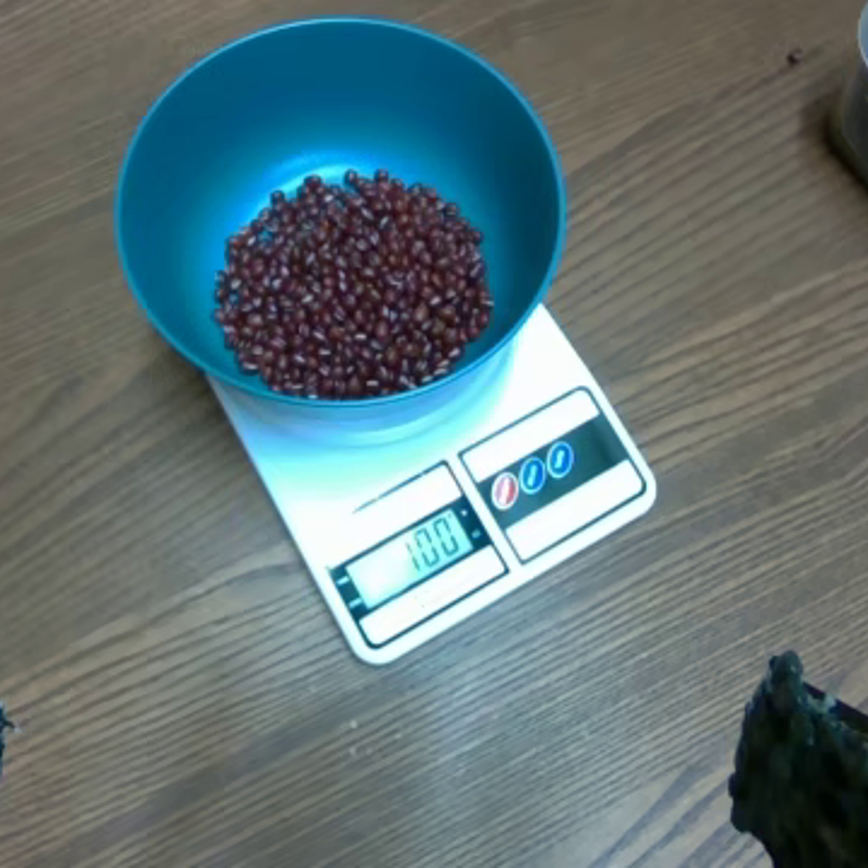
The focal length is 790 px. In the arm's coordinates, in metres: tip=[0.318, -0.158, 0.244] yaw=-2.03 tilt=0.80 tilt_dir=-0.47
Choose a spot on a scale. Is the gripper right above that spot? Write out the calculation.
Scale: at (575, 459)
Going straight down, the gripper lands at: (373, 716)
Offset right in the picture ≈ 0.089 m
Offset up in the picture ≈ 0.107 m
Picture right, in the arm's axes = (cos(yaw), sin(yaw)) = (cos(-2.03), sin(-2.03)) = (-0.443, -0.896)
Picture up, in the arm's axes = (-sin(yaw), cos(yaw)) = (0.896, -0.443)
Move = offset right × picture right + offset up × picture up = 0.089 × (-0.443, -0.896) + 0.107 × (0.896, -0.443) = (0.056, -0.127) m
Target = tip + move = (0.318, -0.158) + (0.056, -0.127) = (0.374, -0.285) m
Length of the move = √(0.056² + (-0.127)²) = 0.139 m
Lined up (within 0.02 m)? 0.139 ≥ 0.02, so no
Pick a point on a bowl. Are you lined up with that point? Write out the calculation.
Bowl: at (150, 167)
Going straight down, the gripper lands at: (373, 716)
Offset right in the picture ≈ -0.089 m
Offset up in the picture ≈ 0.200 m
Picture right, in the arm's axes = (cos(yaw), sin(yaw)) = (cos(-2.03), sin(-2.03)) = (-0.443, -0.896)
Picture up, in the arm's axes = (-sin(yaw), cos(yaw)) = (0.896, -0.443)
Move = offset right × picture right + offset up × picture up = -0.089 × (-0.443, -0.896) + 0.200 × (0.896, -0.443) = (0.219, -0.009) m
Target = tip + move = (0.318, -0.158) + (0.219, -0.009) = (0.537, -0.167) m
Length of the move = √(0.219² + (-0.009)²) = 0.219 m
Lined up (within 0.02 m)? 0.219 ≥ 0.02, so no
